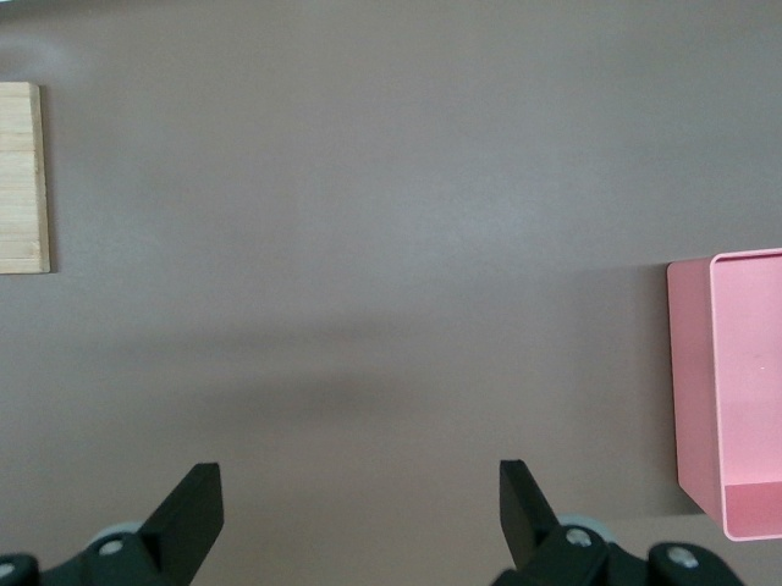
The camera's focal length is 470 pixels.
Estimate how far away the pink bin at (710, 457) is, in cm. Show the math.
Real size ≈ 32.5 cm
Edge pixels: (724, 254), (724, 530)
Size in pixels = 530 − 254 = 276 px
Distance = focal length × real size ÷ size in pixels = 470 × 32.5 ÷ 276 = 55.3 cm
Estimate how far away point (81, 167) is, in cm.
60.7
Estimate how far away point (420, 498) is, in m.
0.626
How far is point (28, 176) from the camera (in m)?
0.592
